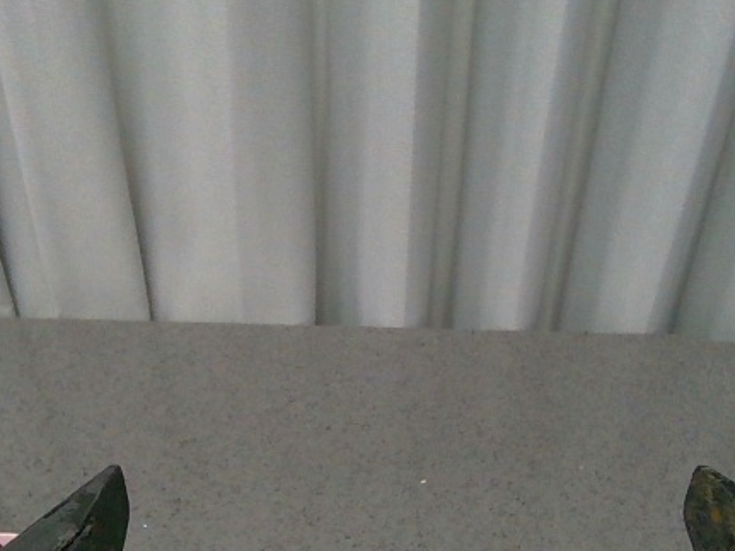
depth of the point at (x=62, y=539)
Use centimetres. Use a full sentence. The distance from the camera to the point at (x=62, y=539) is 7.7 centimetres.
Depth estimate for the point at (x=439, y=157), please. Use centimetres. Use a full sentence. The range from the camera to the point at (x=439, y=157) is 64.8 centimetres.
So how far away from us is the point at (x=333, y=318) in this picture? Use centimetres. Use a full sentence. The camera sees the point at (x=333, y=318) at a depth of 72.2 centimetres.
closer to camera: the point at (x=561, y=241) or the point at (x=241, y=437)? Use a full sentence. Of the point at (x=561, y=241) and the point at (x=241, y=437), the lower depth value goes to the point at (x=241, y=437).
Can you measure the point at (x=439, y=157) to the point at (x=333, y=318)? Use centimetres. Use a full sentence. In the real scene, the point at (x=439, y=157) and the point at (x=333, y=318) are separated by 20.0 centimetres, point to point.
